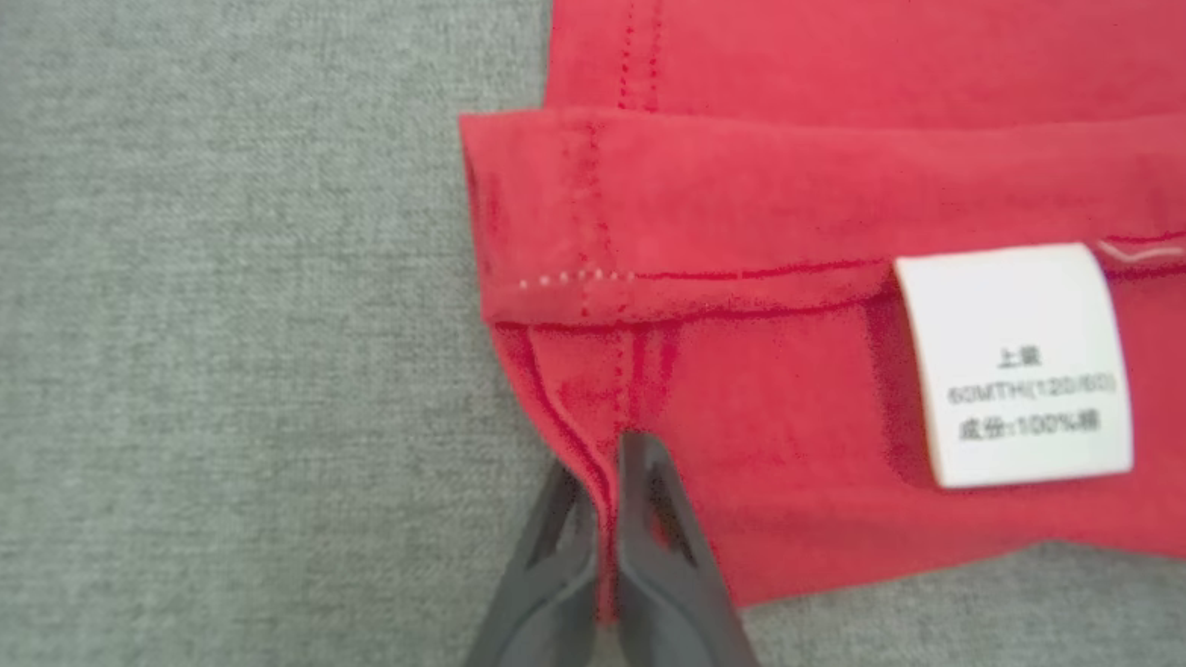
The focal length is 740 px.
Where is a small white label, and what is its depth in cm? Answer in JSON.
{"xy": [1015, 329], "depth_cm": 9.2}
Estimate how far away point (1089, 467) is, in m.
0.089
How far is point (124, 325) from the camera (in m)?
0.099
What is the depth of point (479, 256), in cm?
10.0
